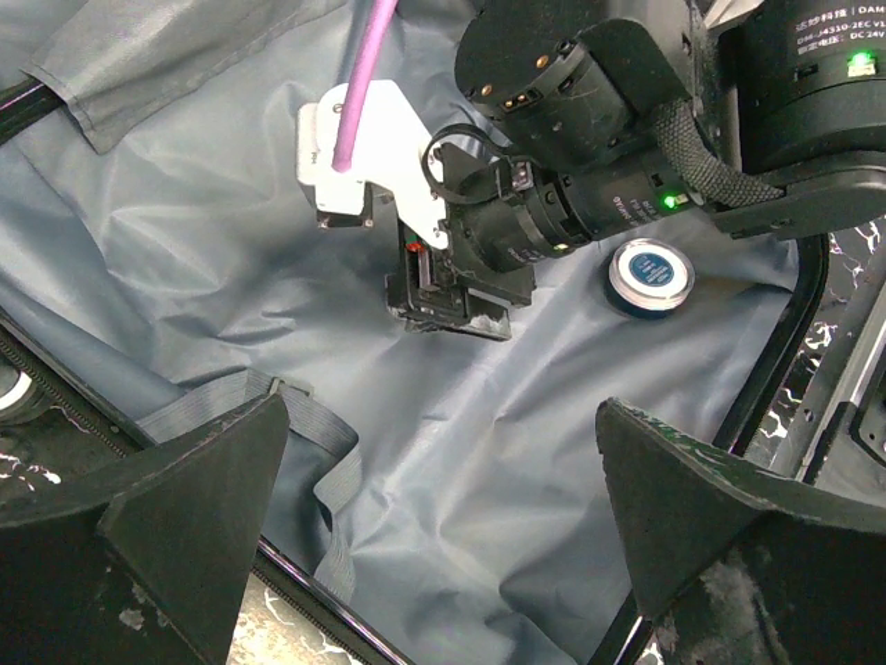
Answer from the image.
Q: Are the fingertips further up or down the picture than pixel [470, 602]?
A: up
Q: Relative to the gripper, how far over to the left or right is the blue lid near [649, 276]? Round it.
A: 0.16 m to the right
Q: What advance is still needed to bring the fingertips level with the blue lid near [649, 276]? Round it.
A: approx. 0.23 m
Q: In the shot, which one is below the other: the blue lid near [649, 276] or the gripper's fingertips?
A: the gripper's fingertips
